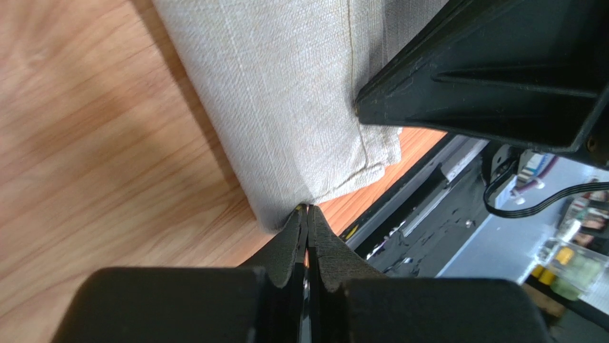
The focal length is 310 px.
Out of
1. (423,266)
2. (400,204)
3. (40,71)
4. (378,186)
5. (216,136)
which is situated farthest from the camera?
(423,266)

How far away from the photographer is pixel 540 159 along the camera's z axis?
14.38 inches

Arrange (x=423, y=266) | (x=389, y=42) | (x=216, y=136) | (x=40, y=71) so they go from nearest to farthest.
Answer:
(x=40, y=71), (x=216, y=136), (x=389, y=42), (x=423, y=266)

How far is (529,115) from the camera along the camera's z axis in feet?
0.388

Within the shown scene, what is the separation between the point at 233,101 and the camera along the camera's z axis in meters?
0.108

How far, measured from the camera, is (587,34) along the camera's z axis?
0.312 feet

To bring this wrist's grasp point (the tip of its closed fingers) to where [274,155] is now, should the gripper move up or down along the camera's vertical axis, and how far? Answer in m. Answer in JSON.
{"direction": "up", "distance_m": 0.027}

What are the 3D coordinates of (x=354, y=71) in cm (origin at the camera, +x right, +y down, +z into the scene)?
(2.0, -4.5, 13.5)

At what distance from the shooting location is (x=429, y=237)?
10.32 inches

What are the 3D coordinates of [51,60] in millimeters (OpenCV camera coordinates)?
(-66, -29, 78)

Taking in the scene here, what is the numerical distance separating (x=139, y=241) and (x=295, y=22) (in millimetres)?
98

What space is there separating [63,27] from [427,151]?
0.195 metres

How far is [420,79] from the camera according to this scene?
11.8cm

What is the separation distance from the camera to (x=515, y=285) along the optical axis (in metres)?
0.033

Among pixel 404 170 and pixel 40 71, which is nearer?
pixel 40 71

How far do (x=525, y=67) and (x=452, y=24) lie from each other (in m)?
0.030

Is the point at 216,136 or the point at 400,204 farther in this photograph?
the point at 400,204

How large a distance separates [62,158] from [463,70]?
134mm

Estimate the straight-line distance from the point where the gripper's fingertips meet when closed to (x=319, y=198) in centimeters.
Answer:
1.0

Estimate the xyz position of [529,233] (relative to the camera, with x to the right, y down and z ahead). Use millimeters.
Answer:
(371, 98, 514)

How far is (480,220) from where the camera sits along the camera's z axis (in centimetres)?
31.8

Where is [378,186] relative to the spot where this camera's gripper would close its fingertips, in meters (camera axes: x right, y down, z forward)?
(0.043, -0.012, 0.041)

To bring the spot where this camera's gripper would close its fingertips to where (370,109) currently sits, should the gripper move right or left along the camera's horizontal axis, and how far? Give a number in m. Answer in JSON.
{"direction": "right", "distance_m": 0.028}

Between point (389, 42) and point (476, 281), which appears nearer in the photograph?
point (476, 281)

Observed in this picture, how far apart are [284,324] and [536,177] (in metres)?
0.428

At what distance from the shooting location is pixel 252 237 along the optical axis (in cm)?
14.6
